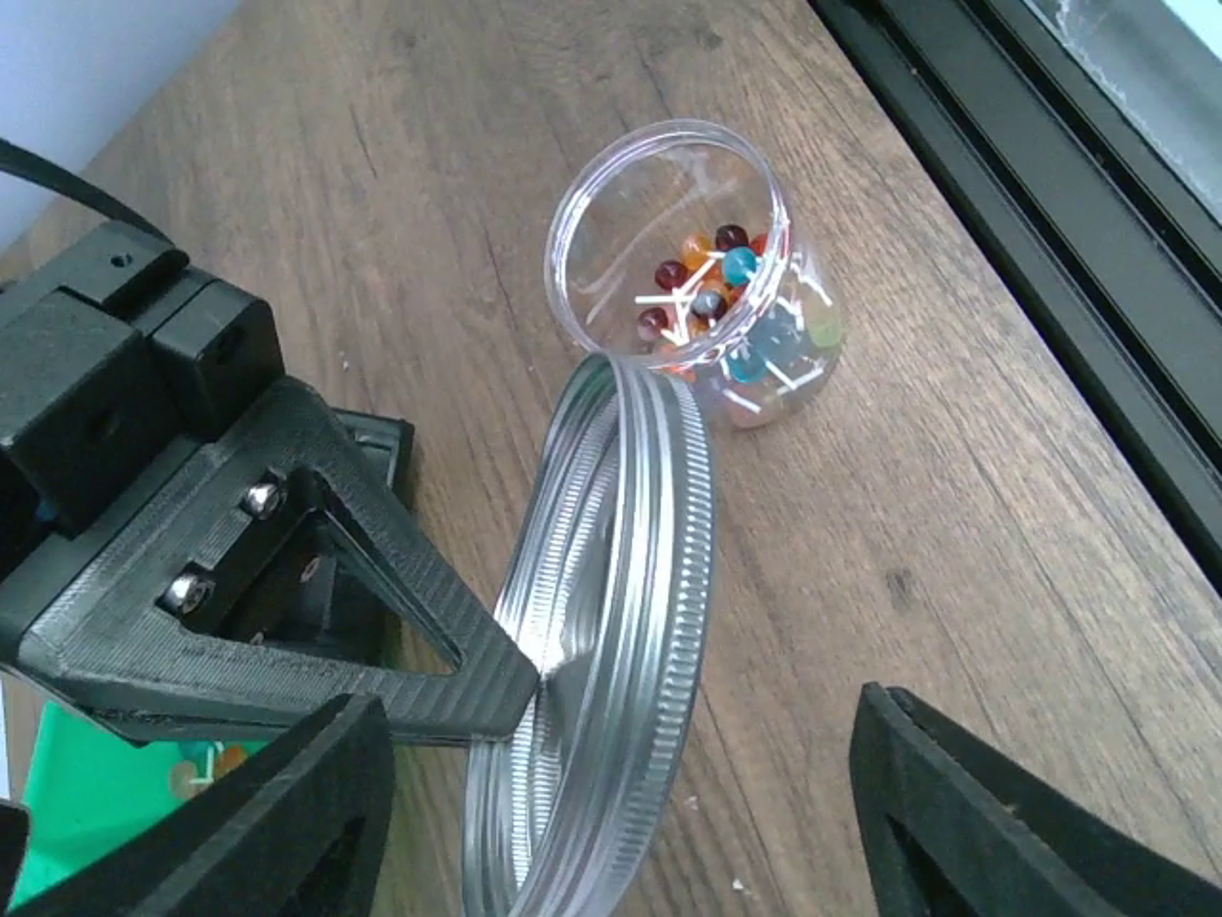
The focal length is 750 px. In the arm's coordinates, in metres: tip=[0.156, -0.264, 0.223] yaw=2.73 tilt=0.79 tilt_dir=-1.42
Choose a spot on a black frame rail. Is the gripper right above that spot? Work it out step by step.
Black frame rail: at (1083, 220)
Going straight down, the gripper lands at: (638, 733)
Error right in the picture ≈ 0.080 m
Error up in the picture ≈ 0.159 m
Picture right, in the arm's axes = (cos(yaw), sin(yaw)) = (cos(2.73), sin(2.73)) = (-0.916, 0.400)
Picture up, in the arm's axes = (-sin(yaw), cos(yaw)) = (-0.400, -0.916)
Move = error right × picture right + error up × picture up = 0.080 × (-0.916, 0.400) + 0.159 × (-0.400, -0.916) = (-0.137, -0.114) m
New position = tip + move = (0.156, -0.264) + (-0.137, -0.114) = (0.019, -0.378) m
Length of the move = √((-0.137)² + (-0.114)²) = 0.178 m
Lined up (within 0.02 m)? 0.178 ≥ 0.02, so no
